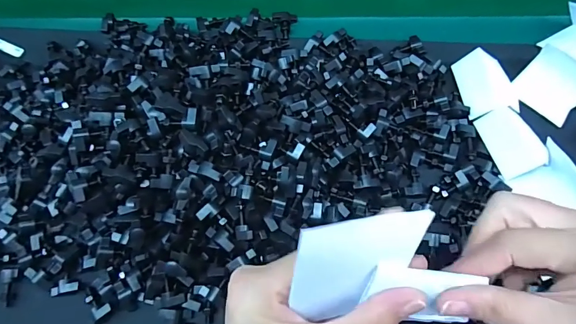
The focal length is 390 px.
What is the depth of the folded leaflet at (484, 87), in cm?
36.7
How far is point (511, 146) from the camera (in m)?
0.345
